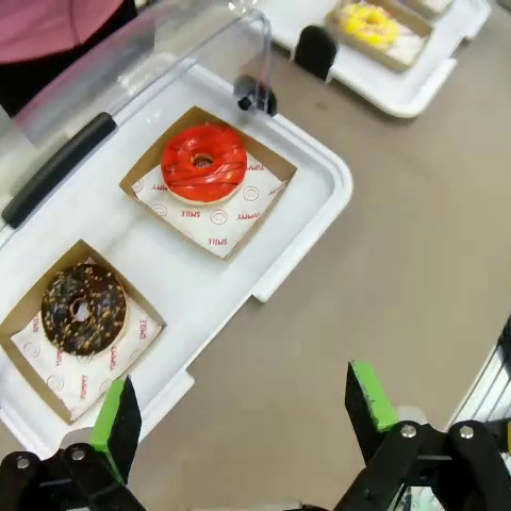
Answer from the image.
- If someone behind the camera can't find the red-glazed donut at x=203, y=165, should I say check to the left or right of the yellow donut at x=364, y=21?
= left
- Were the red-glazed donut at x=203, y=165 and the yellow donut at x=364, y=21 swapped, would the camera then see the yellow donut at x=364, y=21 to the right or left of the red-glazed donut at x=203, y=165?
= left
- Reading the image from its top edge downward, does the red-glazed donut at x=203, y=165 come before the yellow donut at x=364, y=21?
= no
